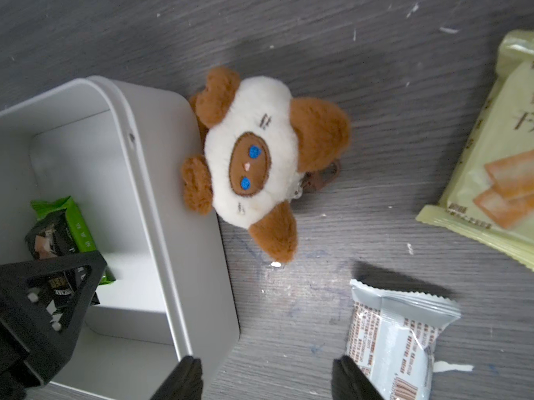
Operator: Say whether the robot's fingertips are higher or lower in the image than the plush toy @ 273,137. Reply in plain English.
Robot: The robot's fingertips are lower in the image.
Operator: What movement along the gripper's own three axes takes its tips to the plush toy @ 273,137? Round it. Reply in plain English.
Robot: The fingertips need to go 0.00 m left, 0.06 m up and 0.06 m forward.
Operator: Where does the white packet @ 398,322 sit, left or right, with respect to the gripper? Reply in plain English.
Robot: Right, I think.
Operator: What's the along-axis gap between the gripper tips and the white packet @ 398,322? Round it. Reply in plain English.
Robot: 0.04 m or so.
